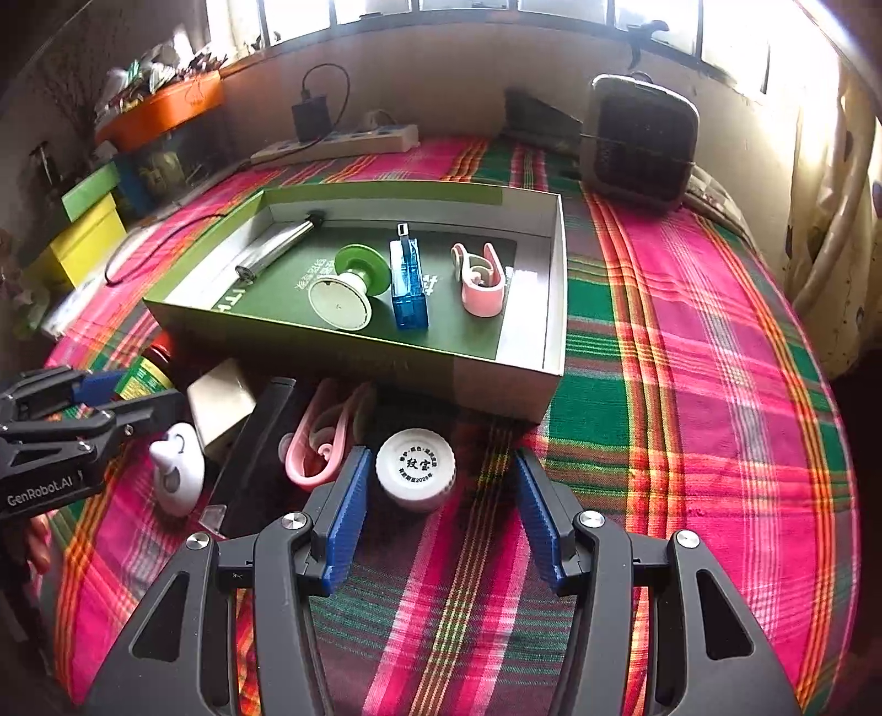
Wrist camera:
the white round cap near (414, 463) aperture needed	26 millimeters
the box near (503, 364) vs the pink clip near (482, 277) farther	The pink clip
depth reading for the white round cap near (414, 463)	111 millimeters
